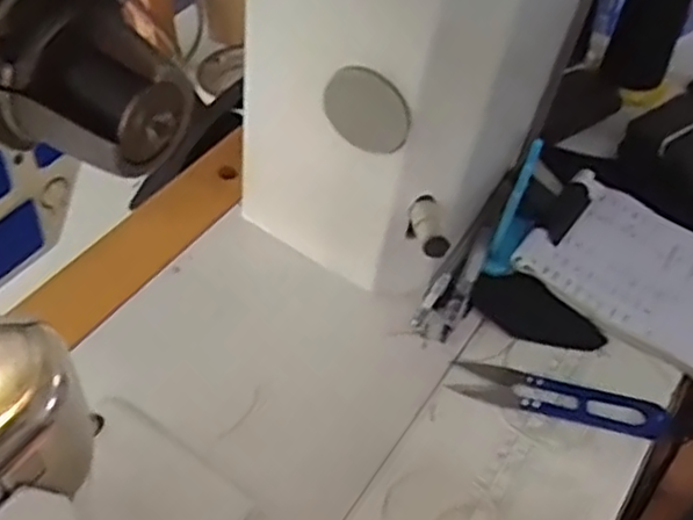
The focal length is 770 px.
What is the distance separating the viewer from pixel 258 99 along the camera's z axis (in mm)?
434

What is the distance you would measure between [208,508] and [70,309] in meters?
0.236

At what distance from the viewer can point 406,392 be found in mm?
444

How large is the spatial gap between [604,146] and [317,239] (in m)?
0.241

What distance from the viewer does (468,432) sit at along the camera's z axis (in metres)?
0.429

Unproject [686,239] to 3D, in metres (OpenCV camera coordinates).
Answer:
(0.217, -0.013, 0.500)

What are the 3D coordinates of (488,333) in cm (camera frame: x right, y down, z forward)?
(8.7, 4.5, 47.6)

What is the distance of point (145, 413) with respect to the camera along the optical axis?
413 mm

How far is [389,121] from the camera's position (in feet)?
1.259

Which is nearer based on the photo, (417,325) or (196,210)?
(417,325)

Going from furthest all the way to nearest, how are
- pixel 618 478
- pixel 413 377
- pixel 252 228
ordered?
pixel 252 228 → pixel 413 377 → pixel 618 478

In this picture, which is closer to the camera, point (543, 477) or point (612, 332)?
point (543, 477)

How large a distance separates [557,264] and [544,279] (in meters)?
0.015

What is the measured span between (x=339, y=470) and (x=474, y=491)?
0.233 feet

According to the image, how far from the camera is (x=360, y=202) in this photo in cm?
44.5

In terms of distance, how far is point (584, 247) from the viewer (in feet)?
1.620

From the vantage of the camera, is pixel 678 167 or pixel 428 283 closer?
pixel 428 283

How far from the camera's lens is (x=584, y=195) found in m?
0.528

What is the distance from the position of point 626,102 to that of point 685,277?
0.633 feet

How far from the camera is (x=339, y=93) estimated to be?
15.31 inches

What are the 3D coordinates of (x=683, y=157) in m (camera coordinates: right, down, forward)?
(0.235, -0.072, 0.546)

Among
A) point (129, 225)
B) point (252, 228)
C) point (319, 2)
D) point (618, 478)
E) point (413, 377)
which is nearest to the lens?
point (319, 2)

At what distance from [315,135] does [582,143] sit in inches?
9.61
